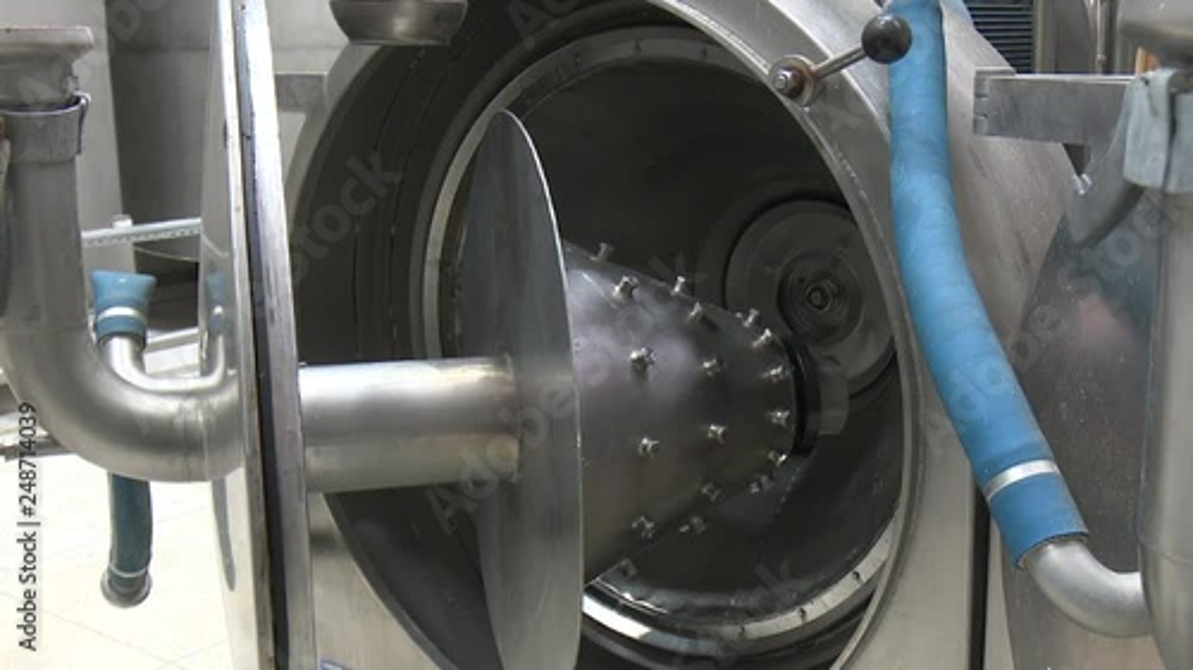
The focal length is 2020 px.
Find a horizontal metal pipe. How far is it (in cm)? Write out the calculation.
Pixel: (409, 423)
Edges: (304, 430), (516, 416)
Size in pixels = √((516 - 304)² + (430 - 416)²) = 212 px
Real size ≈ 24.1 cm
Distance from the camera = focal length · real size / size in pixels = 2020 · 24.1 / 212 = 229.6 cm
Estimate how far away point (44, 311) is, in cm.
216.9
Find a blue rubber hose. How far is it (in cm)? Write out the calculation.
Pixel: (122, 489)
Edges: (120, 273), (130, 606)
Size in pixels = √((130 - 120)² + (606 - 273)²) = 333 px
Real size ≈ 41.4 cm
Distance from the camera = focal length · real size / size in pixels = 2020 · 41.4 / 333 = 251.1 cm
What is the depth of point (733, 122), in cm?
293.5
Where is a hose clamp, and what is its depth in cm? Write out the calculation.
Pixel: (1017, 475)
Edges: (981, 489), (1055, 463)
Size in pixels = √((1055 - 981)² + (489 - 463)²) = 78 px
Real size ≈ 6.8 cm
Distance from the camera = focal length · real size / size in pixels = 2020 · 6.8 / 78 = 176.1 cm
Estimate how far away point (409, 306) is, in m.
2.880
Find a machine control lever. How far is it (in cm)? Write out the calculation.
Pixel: (872, 46)
Edges: (774, 87), (910, 29)
Size in pixels = √((910 - 774)² + (87 - 29)²) = 148 px
Real size ≈ 13.6 cm
Distance from the camera = focal length · real size / size in pixels = 2020 · 13.6 / 148 = 185.6 cm
